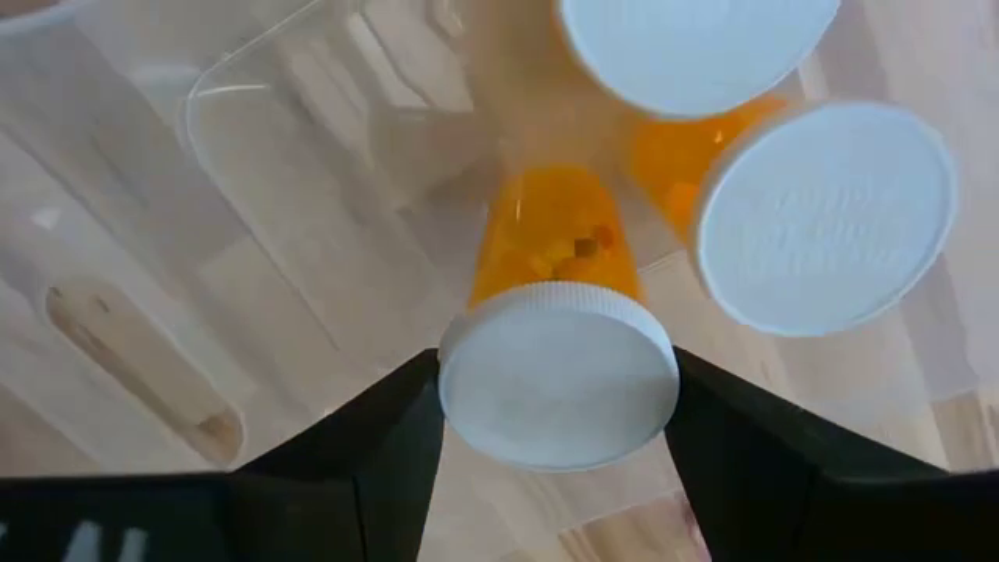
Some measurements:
Prompt: The white cap at x=559, y=373 width (inches)? Format: JSON
Response: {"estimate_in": 1.6}

